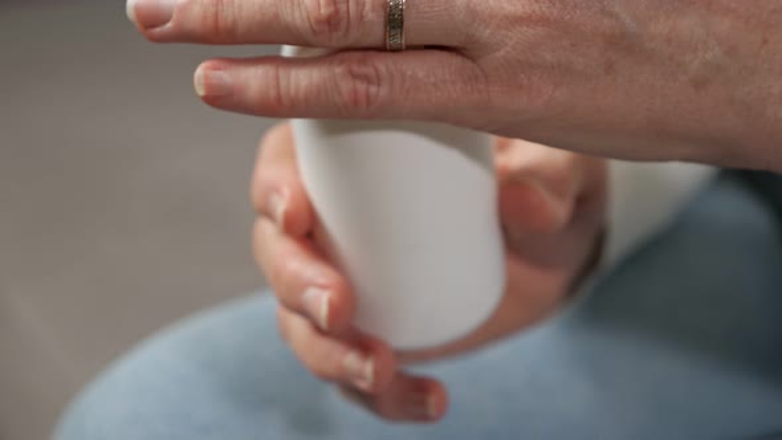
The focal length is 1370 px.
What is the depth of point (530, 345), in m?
0.57
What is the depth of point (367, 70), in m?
0.40
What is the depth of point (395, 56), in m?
0.40
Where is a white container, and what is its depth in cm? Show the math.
Location: (408, 223)
Endpoints: (310, 51), (467, 331)
Size in the image = √((467 - 310)² + (331 - 51)²) = 321 px
Real size ≈ 10.3 cm
Depth = focal length × real size / size in the image = 1370 × 10.3 / 321 = 44.0 cm
